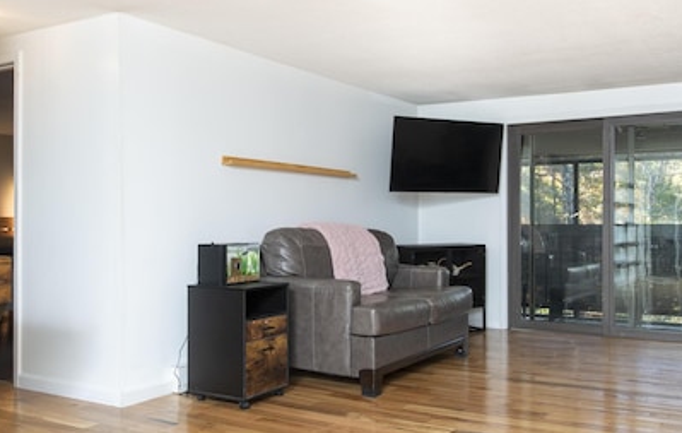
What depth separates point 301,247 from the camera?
14.5 feet

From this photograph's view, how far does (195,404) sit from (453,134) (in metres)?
3.30

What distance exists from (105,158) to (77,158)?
0.74 ft

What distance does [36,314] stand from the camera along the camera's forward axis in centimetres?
414

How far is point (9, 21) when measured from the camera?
3968 mm

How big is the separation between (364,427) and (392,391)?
0.73 meters

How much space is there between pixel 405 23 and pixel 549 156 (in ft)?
9.22

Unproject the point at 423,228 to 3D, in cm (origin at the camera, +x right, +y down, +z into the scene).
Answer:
(80, 12, 681)

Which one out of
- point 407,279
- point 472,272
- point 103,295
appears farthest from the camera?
point 472,272

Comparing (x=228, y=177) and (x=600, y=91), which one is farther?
(x=600, y=91)

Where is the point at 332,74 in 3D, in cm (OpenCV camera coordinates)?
(-6, -107, 530)

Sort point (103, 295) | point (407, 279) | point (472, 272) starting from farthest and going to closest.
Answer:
point (472, 272) > point (407, 279) > point (103, 295)

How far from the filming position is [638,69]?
5.04m

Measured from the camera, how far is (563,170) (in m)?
6.15

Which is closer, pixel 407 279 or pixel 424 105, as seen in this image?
pixel 407 279

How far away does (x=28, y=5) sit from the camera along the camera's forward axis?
12.0ft

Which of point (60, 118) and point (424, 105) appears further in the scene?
point (424, 105)

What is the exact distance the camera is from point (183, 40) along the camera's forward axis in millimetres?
4164

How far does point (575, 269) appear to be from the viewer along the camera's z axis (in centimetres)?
610

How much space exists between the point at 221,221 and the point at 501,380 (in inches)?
78.1

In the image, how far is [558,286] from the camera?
20.3ft

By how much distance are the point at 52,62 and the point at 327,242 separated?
1966 millimetres

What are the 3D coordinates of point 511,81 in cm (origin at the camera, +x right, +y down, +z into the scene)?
(135, -107, 553)
